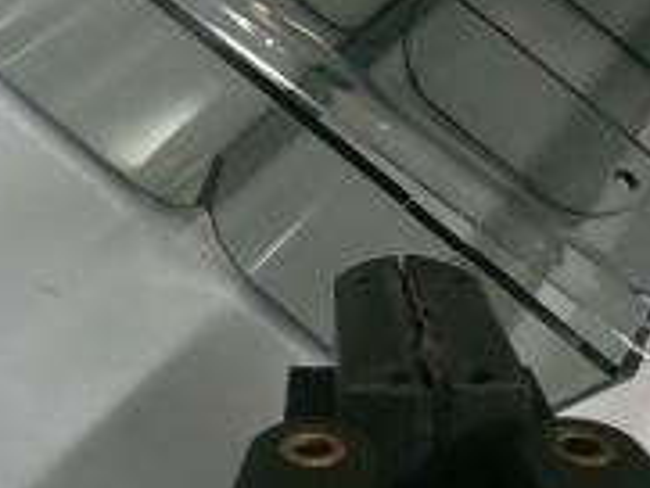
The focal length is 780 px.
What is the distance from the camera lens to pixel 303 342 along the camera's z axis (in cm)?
12.7

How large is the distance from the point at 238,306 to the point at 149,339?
16mm

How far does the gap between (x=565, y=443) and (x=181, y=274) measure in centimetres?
7.8

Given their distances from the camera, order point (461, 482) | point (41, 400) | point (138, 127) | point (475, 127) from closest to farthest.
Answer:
point (461, 482) < point (41, 400) < point (138, 127) < point (475, 127)

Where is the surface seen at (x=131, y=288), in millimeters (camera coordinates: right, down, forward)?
(-32, 8, 130)

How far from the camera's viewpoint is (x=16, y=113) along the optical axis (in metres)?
0.139

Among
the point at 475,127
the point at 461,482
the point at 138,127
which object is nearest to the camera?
the point at 461,482

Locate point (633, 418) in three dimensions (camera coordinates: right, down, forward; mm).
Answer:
(60, 34, 149)

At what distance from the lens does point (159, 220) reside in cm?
13.8

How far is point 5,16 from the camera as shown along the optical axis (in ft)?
0.472

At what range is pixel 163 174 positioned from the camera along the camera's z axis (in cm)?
14.1

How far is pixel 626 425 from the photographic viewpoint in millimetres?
147

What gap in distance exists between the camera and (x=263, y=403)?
0.127 meters

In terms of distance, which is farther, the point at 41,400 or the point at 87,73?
the point at 87,73

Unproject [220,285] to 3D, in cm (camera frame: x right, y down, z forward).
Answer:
(-1.8, 0.7, 13.5)

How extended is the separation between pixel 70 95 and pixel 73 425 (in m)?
0.061

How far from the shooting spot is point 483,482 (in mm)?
77

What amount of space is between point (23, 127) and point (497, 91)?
0.102 m

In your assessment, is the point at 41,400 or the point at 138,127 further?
the point at 138,127

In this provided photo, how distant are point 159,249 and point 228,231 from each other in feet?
0.040

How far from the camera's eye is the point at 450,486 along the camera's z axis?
0.077m
